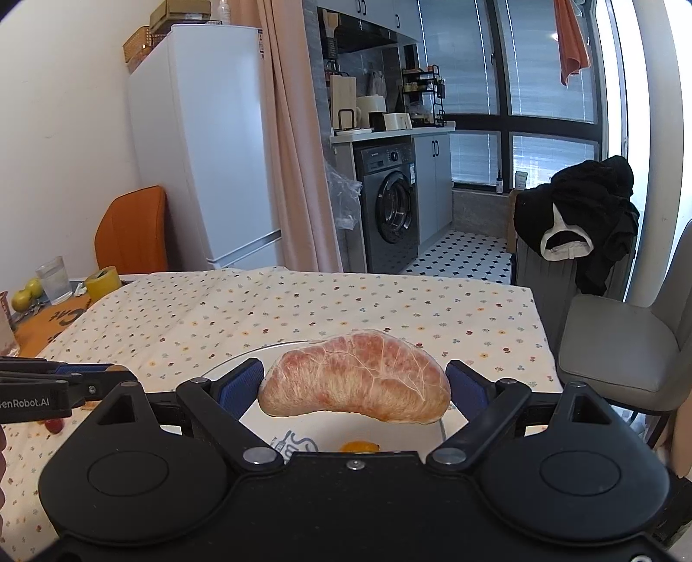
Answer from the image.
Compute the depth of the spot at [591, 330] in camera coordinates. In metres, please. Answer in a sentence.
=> The camera is separated from the spot at [591, 330] by 0.717 metres.
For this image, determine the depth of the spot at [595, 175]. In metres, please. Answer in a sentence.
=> The distance between the lens and the spot at [595, 175] is 0.766 metres.
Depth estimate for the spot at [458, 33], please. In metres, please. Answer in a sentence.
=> Relative to the camera, the spot at [458, 33] sits at a depth of 1.968 metres.
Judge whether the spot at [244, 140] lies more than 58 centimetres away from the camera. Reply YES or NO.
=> YES
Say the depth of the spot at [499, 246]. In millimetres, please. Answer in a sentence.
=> Relative to the camera, the spot at [499, 246] sits at a depth of 2283 millimetres.
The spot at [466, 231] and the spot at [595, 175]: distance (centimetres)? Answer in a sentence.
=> In the real scene, the spot at [466, 231] and the spot at [595, 175] are separated by 185.7 centimetres, point to point.
